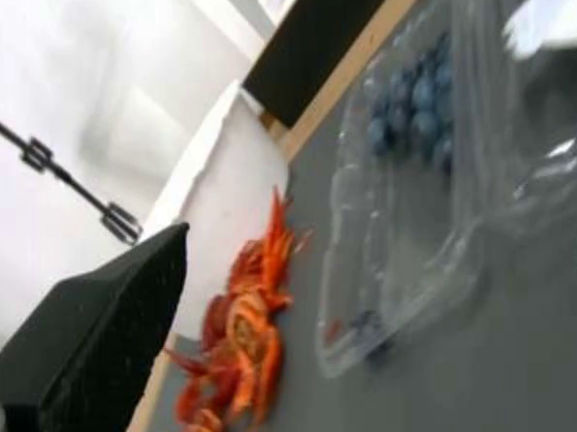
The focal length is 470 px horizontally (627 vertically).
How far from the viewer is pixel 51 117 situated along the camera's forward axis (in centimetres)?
90.2

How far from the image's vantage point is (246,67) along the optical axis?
29.63 inches

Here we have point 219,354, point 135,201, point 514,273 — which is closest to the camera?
point 514,273

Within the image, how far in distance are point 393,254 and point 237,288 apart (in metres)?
0.185

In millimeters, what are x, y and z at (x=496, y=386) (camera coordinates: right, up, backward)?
(80, -49, -172)

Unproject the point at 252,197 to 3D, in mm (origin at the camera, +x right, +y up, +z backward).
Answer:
(-33, 14, -474)

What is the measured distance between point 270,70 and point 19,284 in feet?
2.700

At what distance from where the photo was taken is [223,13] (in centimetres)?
73.0

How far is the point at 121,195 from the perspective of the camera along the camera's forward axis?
0.967 metres

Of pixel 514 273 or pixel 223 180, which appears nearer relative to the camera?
pixel 514 273

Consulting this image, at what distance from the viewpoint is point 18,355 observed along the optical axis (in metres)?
0.081

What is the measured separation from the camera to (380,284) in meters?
0.274

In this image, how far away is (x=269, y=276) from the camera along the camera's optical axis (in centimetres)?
40.4

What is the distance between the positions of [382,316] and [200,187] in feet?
0.789

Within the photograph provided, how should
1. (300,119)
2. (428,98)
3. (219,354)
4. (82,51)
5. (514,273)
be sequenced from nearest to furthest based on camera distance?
1. (514,273)
2. (428,98)
3. (219,354)
4. (300,119)
5. (82,51)

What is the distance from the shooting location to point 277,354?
33.3 cm

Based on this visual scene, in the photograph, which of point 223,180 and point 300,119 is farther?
point 300,119

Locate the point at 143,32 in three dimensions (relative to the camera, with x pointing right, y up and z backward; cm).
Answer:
(-22.0, 21.2, -75.5)

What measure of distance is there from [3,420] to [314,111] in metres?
0.524

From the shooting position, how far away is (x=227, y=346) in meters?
0.396

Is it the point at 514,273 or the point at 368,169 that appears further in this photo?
the point at 368,169

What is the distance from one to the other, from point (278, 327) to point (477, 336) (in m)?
0.203

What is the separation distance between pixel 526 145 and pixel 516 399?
0.101m
